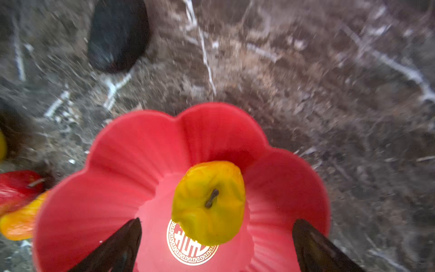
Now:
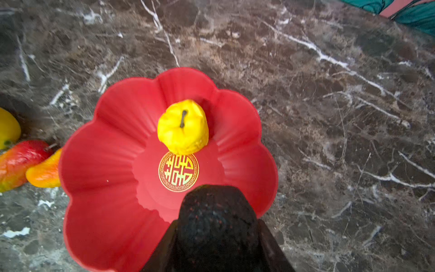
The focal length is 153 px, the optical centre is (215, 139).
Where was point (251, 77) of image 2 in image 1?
[313, 114]
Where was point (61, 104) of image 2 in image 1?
[58, 118]
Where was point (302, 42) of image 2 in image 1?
[401, 67]
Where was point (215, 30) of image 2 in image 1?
[270, 34]
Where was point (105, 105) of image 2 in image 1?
[103, 147]
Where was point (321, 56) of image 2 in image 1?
[426, 95]
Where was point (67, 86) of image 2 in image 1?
[67, 93]
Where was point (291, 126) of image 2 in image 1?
[359, 198]
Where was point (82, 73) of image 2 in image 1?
[87, 78]
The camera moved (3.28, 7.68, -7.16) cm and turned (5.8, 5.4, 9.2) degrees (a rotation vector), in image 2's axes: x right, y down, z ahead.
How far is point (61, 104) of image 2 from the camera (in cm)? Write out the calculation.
Same point in image 1: (58, 118)
Lens distortion: small
Without the rotation = (58, 118) rotated by (-5.8, -5.4, -9.2) degrees = (25, 161)
Parallax in y = 161 - 104 = 57 px
Pixels from centre = 161 - 139 = 22 px
Depth = (focal length * move down - pixels from centre * move ahead) / parallax = (153 * 7.68 - 22 * (-7.16)) / 57 = (1175.04 - (-157.52)) / 57 = 1332.56 / 57 = 23.4 cm
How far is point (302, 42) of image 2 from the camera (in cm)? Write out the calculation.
Same point in image 1: (401, 67)
Lens distortion: small, but non-square pixels can throw off triangulation
Depth by eye: about 29.9 cm
